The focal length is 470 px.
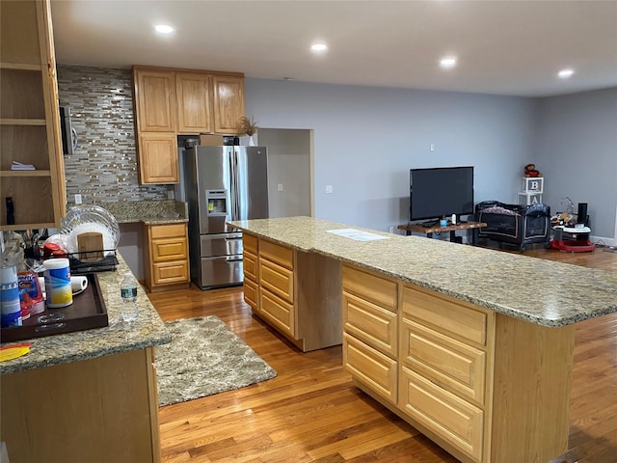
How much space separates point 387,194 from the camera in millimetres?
7070

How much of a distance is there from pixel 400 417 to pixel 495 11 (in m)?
2.83

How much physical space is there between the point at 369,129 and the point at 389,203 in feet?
3.72

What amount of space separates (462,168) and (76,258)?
598 cm

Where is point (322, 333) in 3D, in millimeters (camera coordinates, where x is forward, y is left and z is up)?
(3494, -103, -748)

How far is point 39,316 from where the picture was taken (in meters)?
1.68

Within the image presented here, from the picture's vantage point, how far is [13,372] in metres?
1.40

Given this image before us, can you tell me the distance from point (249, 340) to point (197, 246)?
6.25 feet

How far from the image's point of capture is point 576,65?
5.43m

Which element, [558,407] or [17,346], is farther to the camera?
[558,407]

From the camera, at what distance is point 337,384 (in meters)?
2.97

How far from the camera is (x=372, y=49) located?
4441mm

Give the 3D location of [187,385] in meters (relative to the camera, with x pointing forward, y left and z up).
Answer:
(2.94, 0.75, -0.95)

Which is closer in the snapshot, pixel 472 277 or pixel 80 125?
pixel 472 277

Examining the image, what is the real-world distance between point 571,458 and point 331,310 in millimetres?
1745

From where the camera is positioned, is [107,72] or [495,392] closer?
[495,392]

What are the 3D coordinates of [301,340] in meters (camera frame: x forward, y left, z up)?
(3.44, 0.05, -0.79)

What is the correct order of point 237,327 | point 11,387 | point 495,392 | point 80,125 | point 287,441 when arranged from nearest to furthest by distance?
point 11,387 → point 495,392 → point 287,441 → point 237,327 → point 80,125

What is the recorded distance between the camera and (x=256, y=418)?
2.58 meters

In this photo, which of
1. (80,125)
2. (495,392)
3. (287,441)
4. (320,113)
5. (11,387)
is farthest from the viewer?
(320,113)

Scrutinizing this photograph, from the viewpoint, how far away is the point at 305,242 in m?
3.15

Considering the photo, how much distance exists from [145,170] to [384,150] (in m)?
3.41

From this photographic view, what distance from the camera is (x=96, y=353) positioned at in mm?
1485
